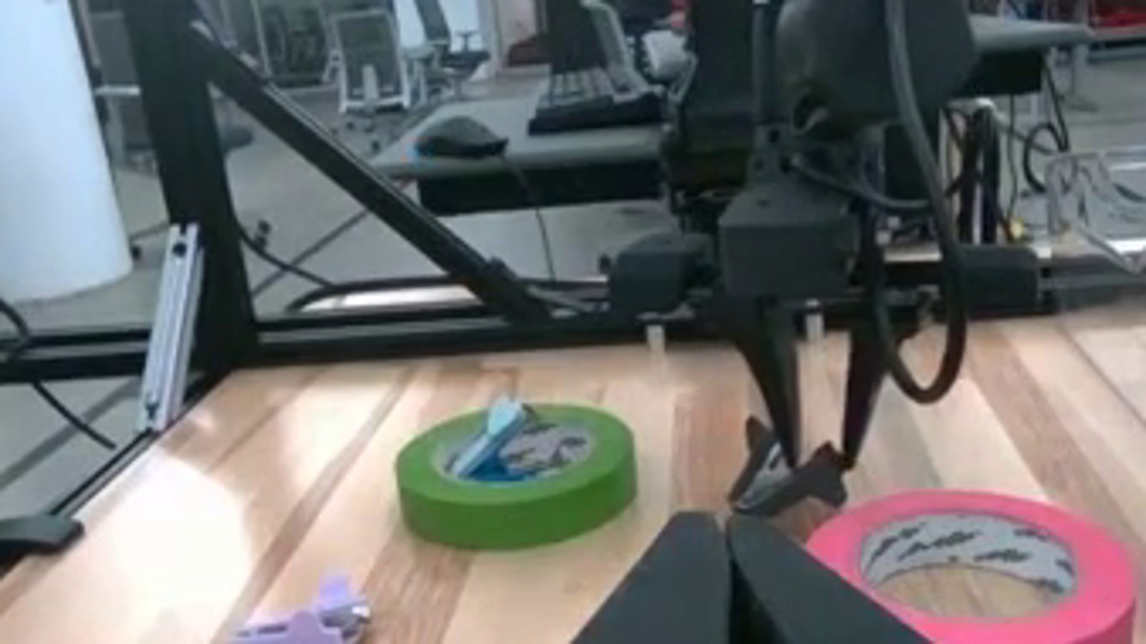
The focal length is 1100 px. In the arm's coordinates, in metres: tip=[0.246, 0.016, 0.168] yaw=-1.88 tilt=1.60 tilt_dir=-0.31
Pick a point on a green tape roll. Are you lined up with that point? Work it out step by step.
Green tape roll: at (554, 506)
Going straight down, the gripper lands: below the picture
Gap right in the picture ≈ -0.057 m
Gap up in the picture ≈ 0.361 m
Picture right, in the arm's axes = (cos(yaw), sin(yaw)) = (cos(-1.88), sin(-1.88)) = (-0.304, -0.953)
Picture up, in the arm's axes = (-sin(yaw), cos(yaw)) = (0.953, -0.304)
Move = gap right × picture right + gap up × picture up = -0.057 × (-0.304, -0.953) + 0.361 × (0.953, -0.304) = (0.361, -0.055) m
New position = tip + move = (0.246, 0.016) + (0.361, -0.055) = (0.607, -0.039) m
Length of the move = √(0.361² + (-0.055)²) = 0.365 m
Lined up (within 0.02 m)? 0.365 ≥ 0.02, so no
